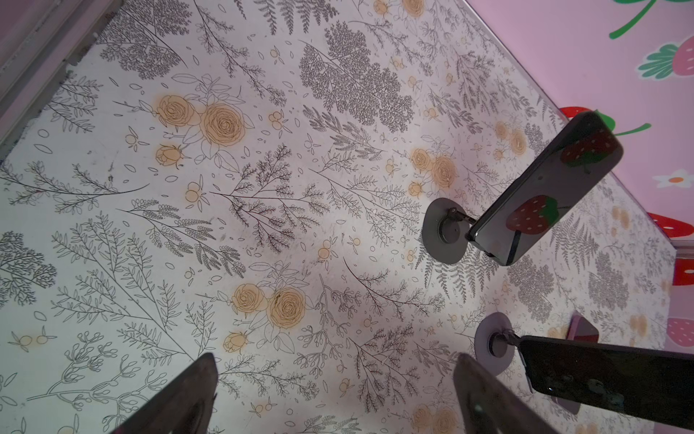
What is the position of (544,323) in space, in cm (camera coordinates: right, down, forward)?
(33.1, 14.7, 38.9)

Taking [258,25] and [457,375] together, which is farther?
[258,25]

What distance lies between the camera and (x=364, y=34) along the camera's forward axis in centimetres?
29.4

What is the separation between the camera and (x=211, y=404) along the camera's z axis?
9.3 centimetres

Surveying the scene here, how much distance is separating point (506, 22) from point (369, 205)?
0.340 metres

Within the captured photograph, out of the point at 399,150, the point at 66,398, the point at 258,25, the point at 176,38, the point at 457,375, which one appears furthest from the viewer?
the point at 399,150

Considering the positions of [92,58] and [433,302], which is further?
[433,302]

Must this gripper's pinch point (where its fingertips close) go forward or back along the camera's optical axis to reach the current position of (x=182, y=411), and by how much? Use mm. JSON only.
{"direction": "back", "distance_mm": 20}

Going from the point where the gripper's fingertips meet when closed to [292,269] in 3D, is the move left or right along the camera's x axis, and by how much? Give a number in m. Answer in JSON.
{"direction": "left", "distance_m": 0.048}

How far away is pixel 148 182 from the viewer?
0.209 meters

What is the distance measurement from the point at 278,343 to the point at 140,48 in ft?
0.919

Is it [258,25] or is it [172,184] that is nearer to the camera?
[172,184]

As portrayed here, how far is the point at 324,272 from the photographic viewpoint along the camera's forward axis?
0.262 metres

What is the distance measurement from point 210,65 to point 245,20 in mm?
59

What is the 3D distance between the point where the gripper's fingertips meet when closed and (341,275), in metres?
0.173

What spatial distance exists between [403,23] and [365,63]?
85mm

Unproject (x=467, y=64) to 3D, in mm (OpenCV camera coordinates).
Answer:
(188, -219, 354)

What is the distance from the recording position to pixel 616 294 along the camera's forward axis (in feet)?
1.544

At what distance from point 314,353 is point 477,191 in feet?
0.977

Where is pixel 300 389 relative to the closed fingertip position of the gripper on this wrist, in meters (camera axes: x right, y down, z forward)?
(-0.039, 0.107, 0.152)

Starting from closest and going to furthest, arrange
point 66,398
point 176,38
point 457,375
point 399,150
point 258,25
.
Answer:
point 457,375, point 66,398, point 176,38, point 258,25, point 399,150

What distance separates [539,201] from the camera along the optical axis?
243mm

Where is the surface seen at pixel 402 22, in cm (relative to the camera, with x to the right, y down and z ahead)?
(8.3, -24.6, 31.5)

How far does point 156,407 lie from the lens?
69 mm

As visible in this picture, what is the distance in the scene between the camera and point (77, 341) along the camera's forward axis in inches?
7.40

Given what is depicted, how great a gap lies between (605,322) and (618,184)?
0.850 feet

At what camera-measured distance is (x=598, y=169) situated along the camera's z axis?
0.765 feet
